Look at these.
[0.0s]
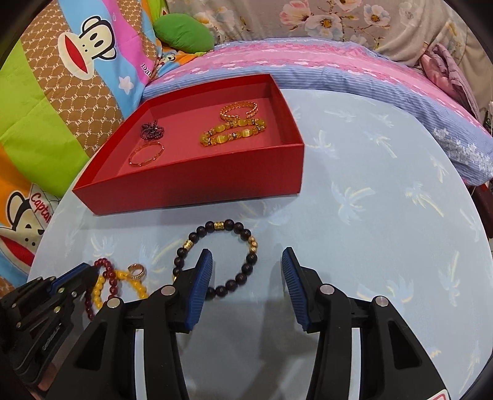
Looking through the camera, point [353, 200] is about fifteen centimetres away.
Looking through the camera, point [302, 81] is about thirty-four centimetres away.
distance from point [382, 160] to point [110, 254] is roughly thirty-one centimetres
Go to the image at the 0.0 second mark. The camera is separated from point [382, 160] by seventeen centimetres.
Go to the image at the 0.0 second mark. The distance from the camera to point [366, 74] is thirty-three centimetres.
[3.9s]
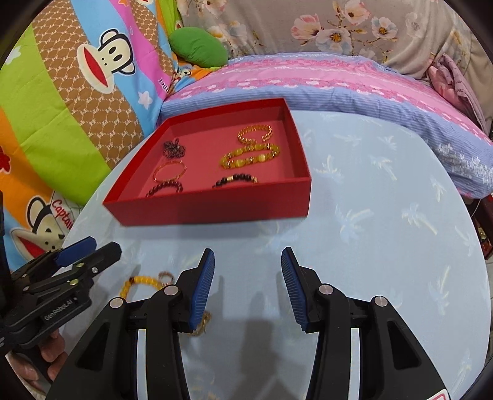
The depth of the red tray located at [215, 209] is eighteen centimetres.
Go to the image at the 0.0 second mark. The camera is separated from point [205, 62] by fifty centimetres.
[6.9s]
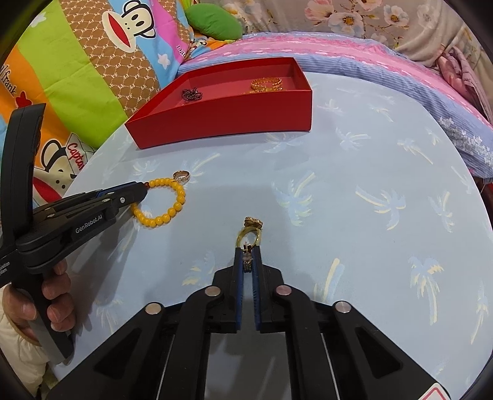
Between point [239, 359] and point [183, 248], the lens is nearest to point [239, 359].
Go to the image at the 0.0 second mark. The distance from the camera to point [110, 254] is fifteen centimetres.
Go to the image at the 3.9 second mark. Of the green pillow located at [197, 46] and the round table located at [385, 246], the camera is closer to the round table.
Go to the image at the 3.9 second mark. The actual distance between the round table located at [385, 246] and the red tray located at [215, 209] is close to seventeen centimetres.
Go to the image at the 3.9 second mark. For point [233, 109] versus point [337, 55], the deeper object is point [337, 55].
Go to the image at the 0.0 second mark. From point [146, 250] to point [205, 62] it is sixty-four centimetres.
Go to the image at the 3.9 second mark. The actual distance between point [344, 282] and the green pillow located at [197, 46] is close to one hundred three centimetres.
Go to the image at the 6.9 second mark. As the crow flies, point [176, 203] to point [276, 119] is fourteen centimetres.
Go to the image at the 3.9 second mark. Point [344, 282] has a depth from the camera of fourteen centimetres.
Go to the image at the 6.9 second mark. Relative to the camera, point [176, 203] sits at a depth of sixteen centimetres.
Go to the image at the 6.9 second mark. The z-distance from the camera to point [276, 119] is nineteen centimetres.
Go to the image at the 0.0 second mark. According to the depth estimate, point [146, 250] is fifteen centimetres from the camera.
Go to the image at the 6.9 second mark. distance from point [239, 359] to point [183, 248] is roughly nine centimetres
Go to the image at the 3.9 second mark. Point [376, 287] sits thirteen centimetres from the camera.
